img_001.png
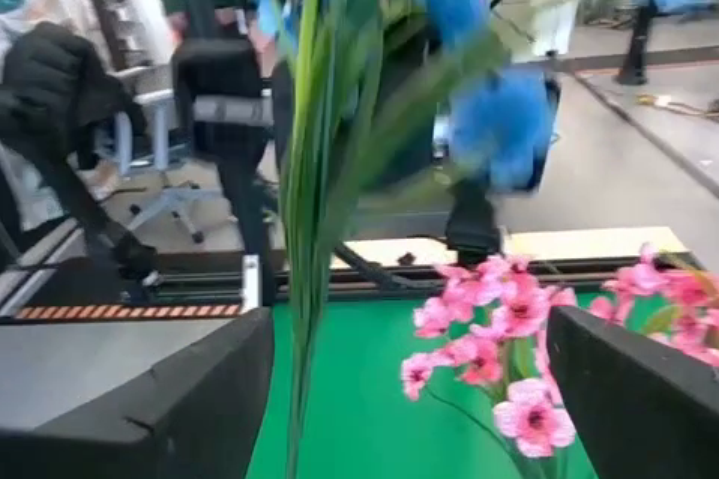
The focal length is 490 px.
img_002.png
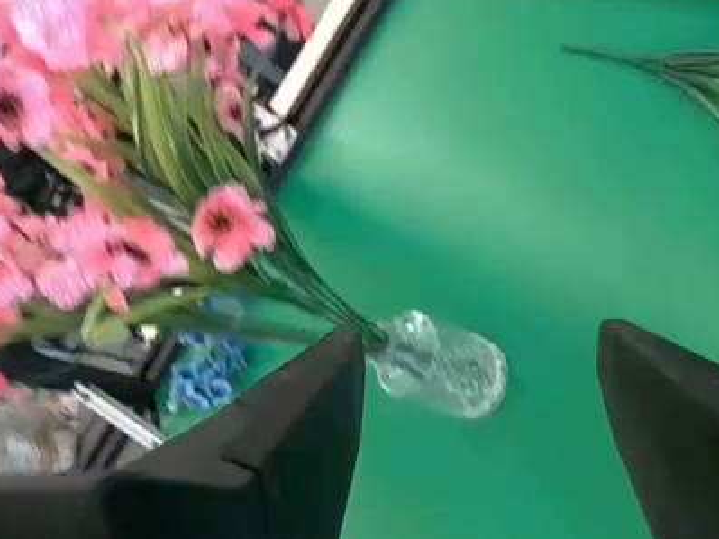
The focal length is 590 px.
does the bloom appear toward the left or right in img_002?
Left.
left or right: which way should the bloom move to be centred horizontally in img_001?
Left.
